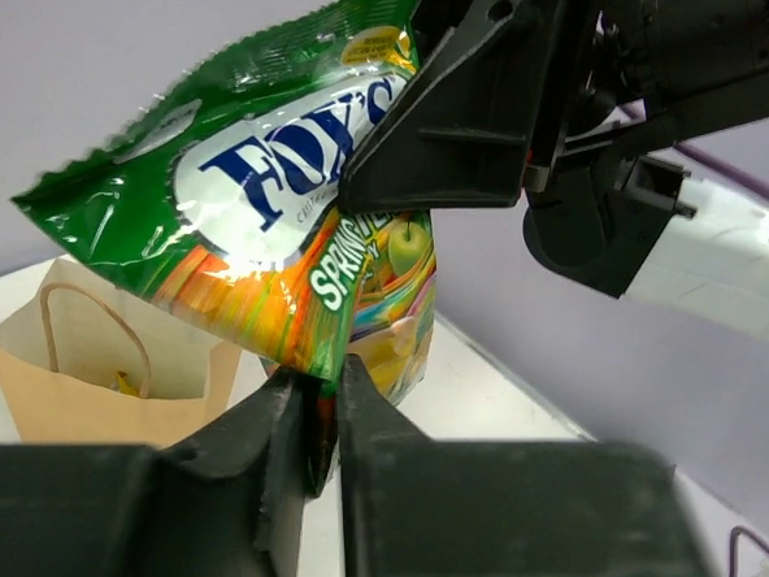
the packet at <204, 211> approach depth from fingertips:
0.006 metres
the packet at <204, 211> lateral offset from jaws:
Left by 0.026 metres
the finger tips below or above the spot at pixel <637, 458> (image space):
Above
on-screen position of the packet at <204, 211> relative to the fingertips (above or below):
Above
